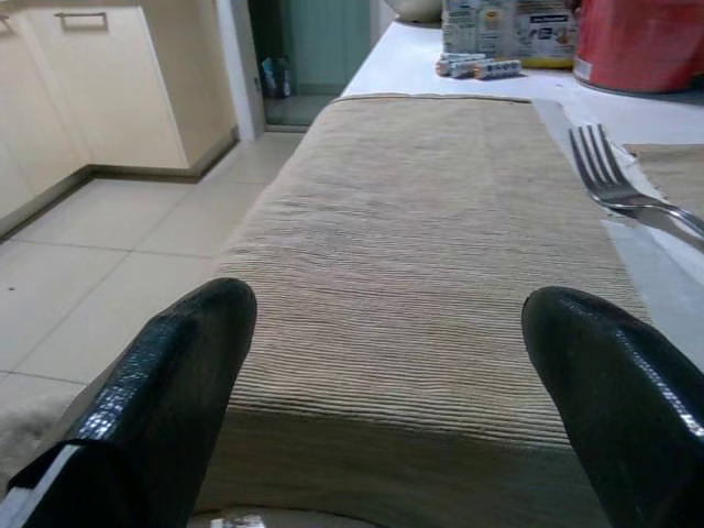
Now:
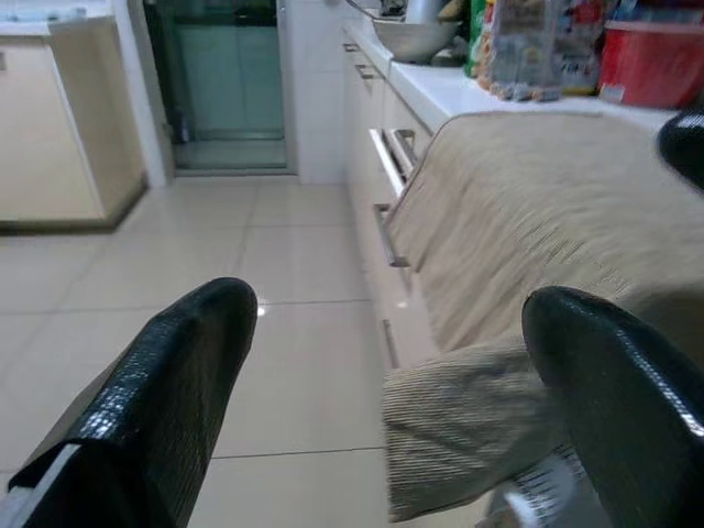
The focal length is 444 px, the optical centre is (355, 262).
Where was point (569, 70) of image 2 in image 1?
[540, 37]
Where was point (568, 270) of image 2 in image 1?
hidden
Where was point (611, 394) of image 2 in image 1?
on the gripper
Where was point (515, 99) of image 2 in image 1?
[453, 75]
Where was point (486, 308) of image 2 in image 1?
hidden
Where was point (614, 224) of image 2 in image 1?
hidden
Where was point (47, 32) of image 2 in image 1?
out of view
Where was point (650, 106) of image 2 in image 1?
[628, 89]
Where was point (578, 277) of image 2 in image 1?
hidden
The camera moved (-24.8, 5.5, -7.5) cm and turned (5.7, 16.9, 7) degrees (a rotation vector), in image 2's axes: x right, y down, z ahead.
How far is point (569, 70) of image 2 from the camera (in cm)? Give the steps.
Match in image 1: (540, 37)
Lens distortion: small
Without the rotation = (540, 37) rotated by (-5.7, -16.9, -7) degrees = (373, 91)
Shift in x = 373 − 569 = -196 px
Pixels from centre = 373 − 355 = 18 px
Depth = (focal length × move right − pixels from centre × move ahead) / shift = (444 × (-24.8) − 18 × (-7.5)) / (-196) = (-11011.2 − (-135)) / (-196) = -10876.2 / (-196) = 55.5 cm
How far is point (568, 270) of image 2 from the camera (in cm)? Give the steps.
Match in image 1: hidden, so can't triangulate
Depth ≈ 23.6 cm
